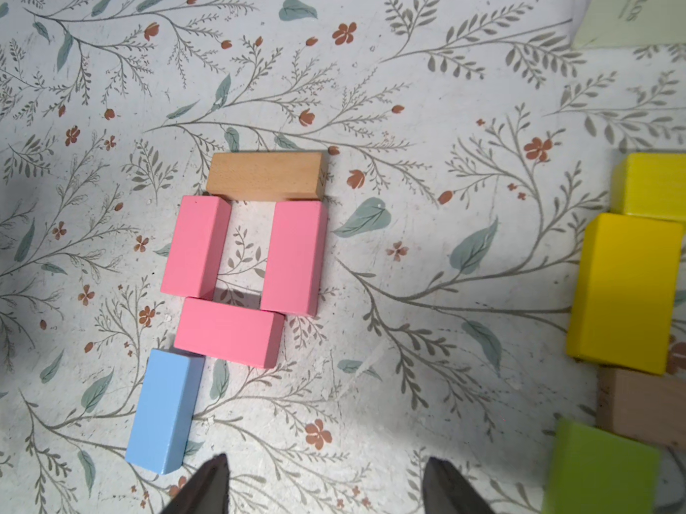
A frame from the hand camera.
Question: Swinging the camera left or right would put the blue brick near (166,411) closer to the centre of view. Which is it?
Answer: Left.

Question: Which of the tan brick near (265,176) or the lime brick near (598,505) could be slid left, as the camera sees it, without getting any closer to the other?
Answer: The tan brick.

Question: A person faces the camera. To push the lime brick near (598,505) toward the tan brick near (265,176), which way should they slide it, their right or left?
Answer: Right.

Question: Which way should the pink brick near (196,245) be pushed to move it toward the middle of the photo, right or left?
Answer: Right.

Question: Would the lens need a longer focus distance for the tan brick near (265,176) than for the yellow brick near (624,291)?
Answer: Yes.

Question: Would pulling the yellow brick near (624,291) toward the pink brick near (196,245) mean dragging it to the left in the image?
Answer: Yes.

